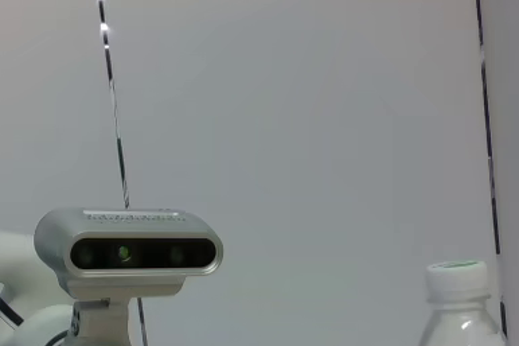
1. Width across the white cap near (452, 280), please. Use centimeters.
2.1
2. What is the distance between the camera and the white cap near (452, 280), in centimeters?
42.6
